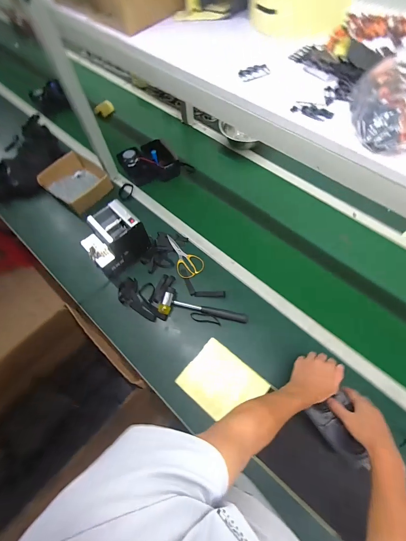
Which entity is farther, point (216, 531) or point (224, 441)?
point (224, 441)

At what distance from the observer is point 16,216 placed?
33.85 inches

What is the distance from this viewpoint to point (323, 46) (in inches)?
17.47

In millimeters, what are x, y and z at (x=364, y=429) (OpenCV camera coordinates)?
(304, 300, 483)

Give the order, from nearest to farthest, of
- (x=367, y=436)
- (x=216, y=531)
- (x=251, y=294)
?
1. (x=216, y=531)
2. (x=367, y=436)
3. (x=251, y=294)

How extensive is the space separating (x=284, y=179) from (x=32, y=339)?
110.3 centimetres

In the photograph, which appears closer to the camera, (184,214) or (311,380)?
(311,380)

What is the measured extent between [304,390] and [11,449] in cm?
92.5

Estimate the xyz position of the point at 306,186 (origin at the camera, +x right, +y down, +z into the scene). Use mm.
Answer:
(375, -305, 927)

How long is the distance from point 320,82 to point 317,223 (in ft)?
1.970

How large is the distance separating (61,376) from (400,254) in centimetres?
123.7

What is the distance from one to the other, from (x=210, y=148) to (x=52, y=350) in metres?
1.057

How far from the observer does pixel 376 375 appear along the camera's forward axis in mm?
676

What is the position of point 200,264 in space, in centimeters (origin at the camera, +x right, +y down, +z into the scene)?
(-0.7, -2.0, 83.8)

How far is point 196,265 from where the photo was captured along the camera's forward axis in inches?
32.79

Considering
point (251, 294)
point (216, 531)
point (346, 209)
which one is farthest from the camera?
point (346, 209)

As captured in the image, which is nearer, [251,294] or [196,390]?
[196,390]

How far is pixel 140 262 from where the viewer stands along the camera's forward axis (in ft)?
2.701

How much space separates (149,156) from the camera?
97.9cm

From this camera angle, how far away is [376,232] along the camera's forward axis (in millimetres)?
840

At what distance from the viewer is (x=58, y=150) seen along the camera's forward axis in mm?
1054

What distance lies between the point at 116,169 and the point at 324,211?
2.611 ft
